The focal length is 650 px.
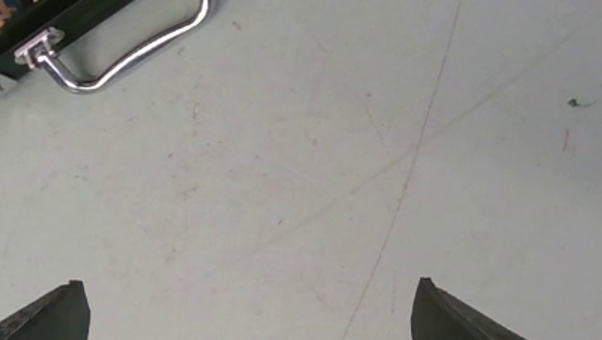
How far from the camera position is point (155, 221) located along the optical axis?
377mm

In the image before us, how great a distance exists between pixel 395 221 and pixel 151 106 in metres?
0.16

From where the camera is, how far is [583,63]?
329 mm

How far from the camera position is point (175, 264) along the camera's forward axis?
1.214 ft

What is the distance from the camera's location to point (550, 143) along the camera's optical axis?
0.33m

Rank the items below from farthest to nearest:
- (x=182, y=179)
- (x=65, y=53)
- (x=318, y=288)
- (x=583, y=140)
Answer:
1. (x=65, y=53)
2. (x=182, y=179)
3. (x=318, y=288)
4. (x=583, y=140)

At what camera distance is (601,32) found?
32.9 cm

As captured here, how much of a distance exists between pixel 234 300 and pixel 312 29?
157 millimetres

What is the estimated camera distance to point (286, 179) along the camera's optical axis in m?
0.36

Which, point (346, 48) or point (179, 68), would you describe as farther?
point (179, 68)

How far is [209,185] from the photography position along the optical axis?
371mm

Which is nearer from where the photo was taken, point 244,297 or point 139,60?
point 244,297

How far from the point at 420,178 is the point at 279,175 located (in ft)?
0.25

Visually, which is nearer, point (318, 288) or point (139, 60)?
point (318, 288)

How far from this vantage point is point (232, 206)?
1.201 feet

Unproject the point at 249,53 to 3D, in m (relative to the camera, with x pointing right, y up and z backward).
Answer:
(-0.031, 0.066, -0.377)

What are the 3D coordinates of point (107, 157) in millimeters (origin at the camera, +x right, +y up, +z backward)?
(-119, 8, -392)

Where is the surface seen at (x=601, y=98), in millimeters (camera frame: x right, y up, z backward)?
(143, 33, -324)

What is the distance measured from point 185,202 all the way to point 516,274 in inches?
7.20

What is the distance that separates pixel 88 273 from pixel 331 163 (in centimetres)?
16.3

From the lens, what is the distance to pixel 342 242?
0.35m

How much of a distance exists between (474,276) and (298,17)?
0.557 ft

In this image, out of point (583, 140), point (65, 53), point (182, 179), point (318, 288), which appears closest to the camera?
point (583, 140)
